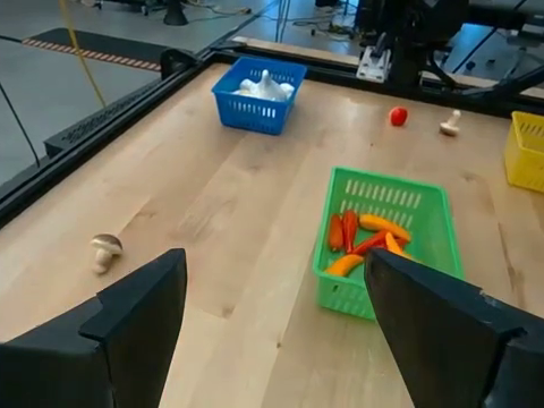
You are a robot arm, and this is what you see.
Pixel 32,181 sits 381 mm from the camera.
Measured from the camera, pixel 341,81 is 691 mm away.
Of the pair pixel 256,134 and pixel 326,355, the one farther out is pixel 256,134.
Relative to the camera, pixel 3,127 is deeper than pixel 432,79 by 1304 mm.
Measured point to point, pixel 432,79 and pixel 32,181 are 672 mm apart.
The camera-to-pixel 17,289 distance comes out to 298 mm.
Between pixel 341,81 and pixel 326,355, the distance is 537 mm.
